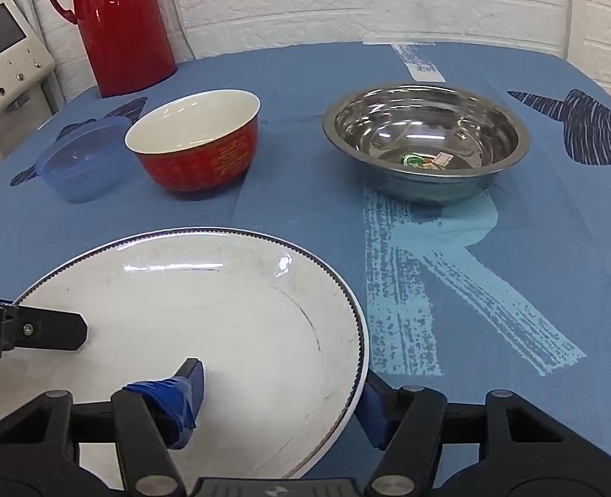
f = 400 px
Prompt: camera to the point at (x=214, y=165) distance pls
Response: approx. 27.8 cm

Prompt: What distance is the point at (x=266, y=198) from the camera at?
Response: approx. 29.5 cm

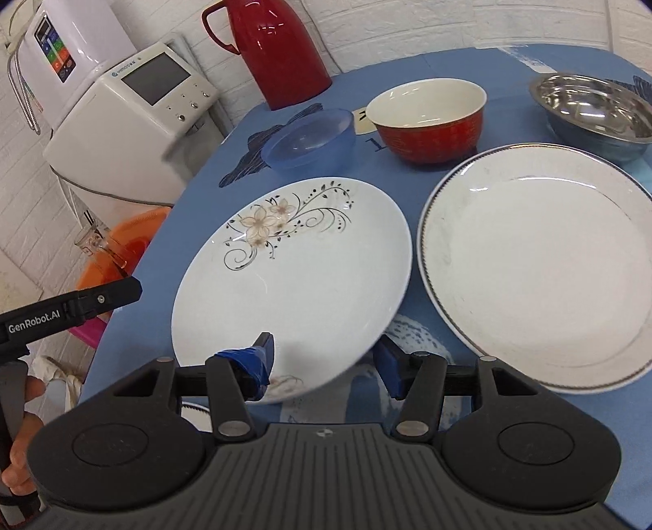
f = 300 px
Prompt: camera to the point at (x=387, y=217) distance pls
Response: approx. 19.5 cm

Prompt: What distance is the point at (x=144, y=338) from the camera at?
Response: approx. 26.1 cm

